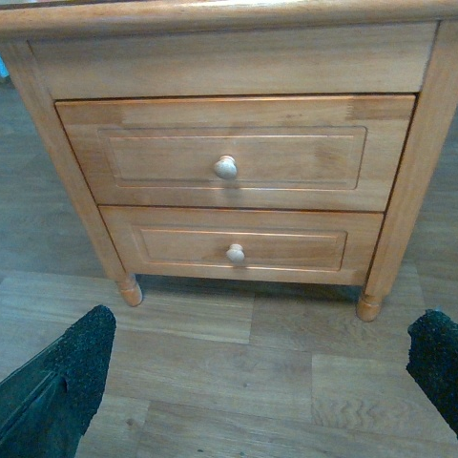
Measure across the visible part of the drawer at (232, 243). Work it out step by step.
True size ≈ 37.2 cm
Endpoints: (112, 238), (373, 249)
Apparent size = √((373 − 112)² + (249 − 238)²) = 261 px
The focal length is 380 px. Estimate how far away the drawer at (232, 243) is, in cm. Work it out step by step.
Distance from the camera = focal length × true size / apparent size = 380 × 37.2 / 261 = 54.2 cm
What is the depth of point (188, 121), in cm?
40.4
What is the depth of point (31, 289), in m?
0.773
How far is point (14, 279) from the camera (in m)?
0.800
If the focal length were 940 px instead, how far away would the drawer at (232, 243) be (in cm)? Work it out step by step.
Distance from the camera = focal length × true size / apparent size = 940 × 37.2 / 261 = 134.0 cm
